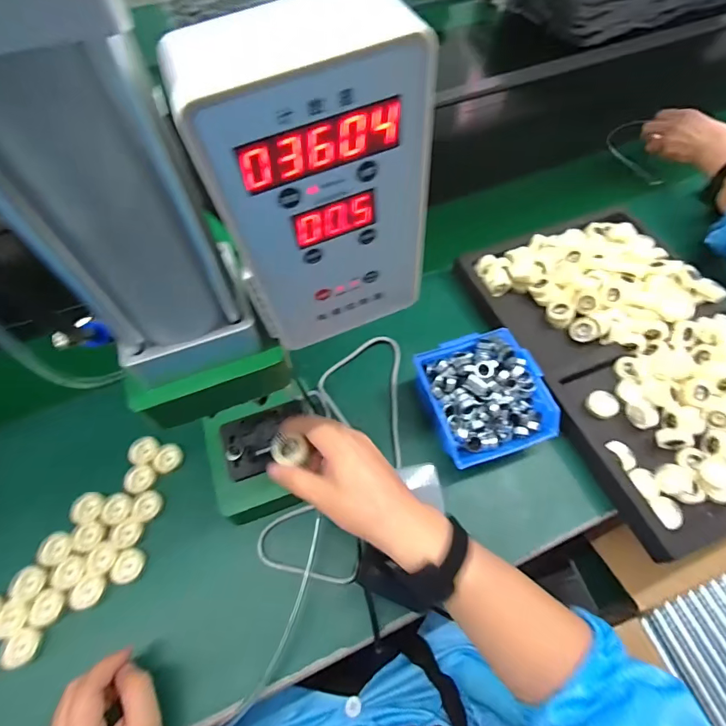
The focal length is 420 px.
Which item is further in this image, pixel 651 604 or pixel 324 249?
pixel 651 604

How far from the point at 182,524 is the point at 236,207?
0.436m

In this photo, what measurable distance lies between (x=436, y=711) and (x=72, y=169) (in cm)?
58.5

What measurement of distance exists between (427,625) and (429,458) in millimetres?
264

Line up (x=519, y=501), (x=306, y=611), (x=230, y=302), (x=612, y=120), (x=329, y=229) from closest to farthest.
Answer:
1. (x=329, y=229)
2. (x=230, y=302)
3. (x=306, y=611)
4. (x=519, y=501)
5. (x=612, y=120)

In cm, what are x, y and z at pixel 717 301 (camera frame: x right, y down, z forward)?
(45.4, -7.9, 53.7)

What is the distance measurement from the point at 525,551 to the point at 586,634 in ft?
0.370

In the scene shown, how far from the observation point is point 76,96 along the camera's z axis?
0.132 meters

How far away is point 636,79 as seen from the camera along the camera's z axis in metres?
1.236

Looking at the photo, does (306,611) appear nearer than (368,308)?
No

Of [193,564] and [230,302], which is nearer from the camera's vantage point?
[230,302]

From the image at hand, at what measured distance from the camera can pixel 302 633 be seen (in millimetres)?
416

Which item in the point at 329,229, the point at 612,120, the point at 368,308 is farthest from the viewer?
the point at 612,120

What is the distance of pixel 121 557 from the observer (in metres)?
0.429

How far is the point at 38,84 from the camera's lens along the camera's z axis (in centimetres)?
12.5

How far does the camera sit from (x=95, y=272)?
18.6 centimetres

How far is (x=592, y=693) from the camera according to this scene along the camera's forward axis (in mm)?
294

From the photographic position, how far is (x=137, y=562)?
43.1 centimetres

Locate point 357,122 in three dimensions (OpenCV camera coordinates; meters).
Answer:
(-0.002, -0.089, 0.156)

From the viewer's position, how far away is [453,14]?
1.217 m

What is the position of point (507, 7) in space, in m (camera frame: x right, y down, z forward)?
(0.365, -0.894, 1.055)

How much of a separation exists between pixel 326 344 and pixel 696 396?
0.450 metres

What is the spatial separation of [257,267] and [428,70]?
0.347 feet
